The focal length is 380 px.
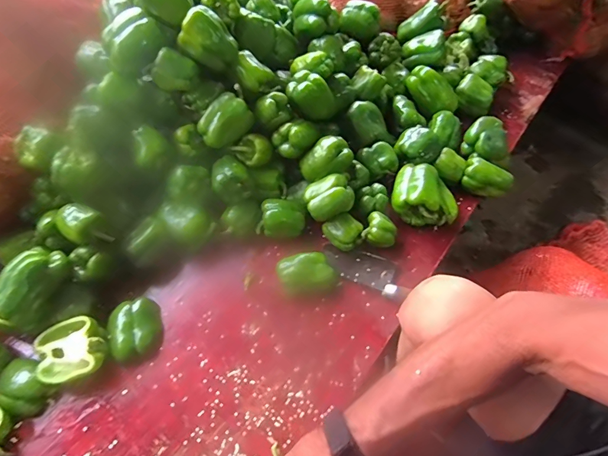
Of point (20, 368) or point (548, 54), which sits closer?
point (20, 368)

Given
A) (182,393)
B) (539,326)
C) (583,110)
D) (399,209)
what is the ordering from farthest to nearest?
(583,110)
(399,209)
(182,393)
(539,326)

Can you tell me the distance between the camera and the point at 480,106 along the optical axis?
0.852m

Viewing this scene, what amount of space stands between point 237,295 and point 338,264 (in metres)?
0.180

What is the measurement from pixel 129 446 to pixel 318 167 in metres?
0.499

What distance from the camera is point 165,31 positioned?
2.060ft

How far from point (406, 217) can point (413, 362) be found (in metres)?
0.393

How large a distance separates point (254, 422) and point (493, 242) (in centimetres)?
81.7

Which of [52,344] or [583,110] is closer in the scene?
[52,344]

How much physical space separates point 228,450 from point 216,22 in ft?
2.077

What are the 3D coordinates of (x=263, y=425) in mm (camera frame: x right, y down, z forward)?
(-56, 271, 518)

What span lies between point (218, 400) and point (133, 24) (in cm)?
57.4

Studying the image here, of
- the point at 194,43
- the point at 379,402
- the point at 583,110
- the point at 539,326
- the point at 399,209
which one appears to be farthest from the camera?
the point at 583,110

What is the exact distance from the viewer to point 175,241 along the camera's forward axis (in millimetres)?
632

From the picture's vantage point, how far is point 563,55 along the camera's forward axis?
3.450ft

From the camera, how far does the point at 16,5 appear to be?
573 mm

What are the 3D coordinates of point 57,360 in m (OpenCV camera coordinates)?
(-0.349, 0.188, 0.535)

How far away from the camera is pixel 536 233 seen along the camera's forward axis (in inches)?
41.51

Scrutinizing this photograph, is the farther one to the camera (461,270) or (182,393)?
(461,270)

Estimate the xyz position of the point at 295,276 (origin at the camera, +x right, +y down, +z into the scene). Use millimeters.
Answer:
(-13, 78, 607)

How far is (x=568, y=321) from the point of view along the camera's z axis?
11.19 inches

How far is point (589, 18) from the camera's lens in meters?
0.916

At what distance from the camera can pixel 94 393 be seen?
21.50 inches
